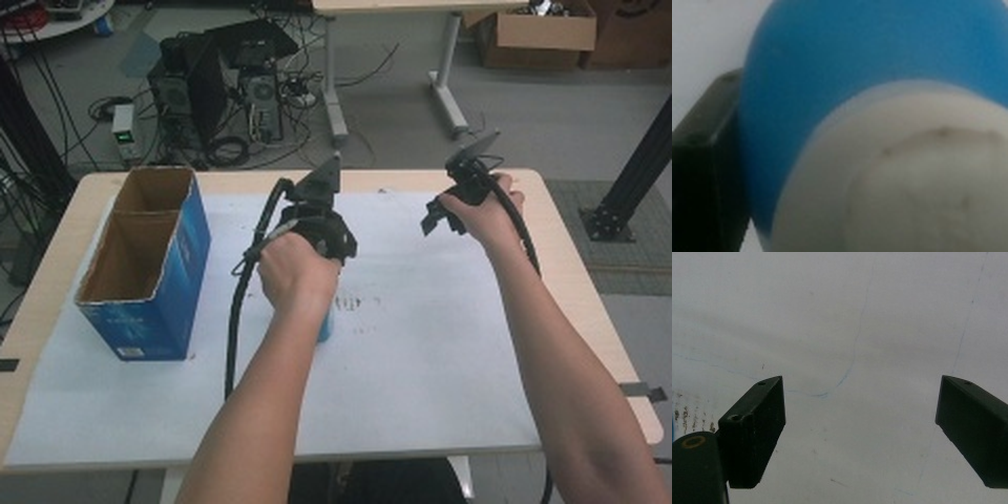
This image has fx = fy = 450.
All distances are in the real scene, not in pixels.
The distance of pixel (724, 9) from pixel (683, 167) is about 17 centimetres.
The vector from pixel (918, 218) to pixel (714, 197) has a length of 4 centimetres.
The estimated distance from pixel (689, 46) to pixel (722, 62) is 2 centimetres.
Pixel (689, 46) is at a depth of 23 centimetres.
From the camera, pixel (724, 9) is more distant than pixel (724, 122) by 14 centimetres.
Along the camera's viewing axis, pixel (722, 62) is 23 centimetres out.
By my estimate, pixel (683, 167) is 7 centimetres from the camera.
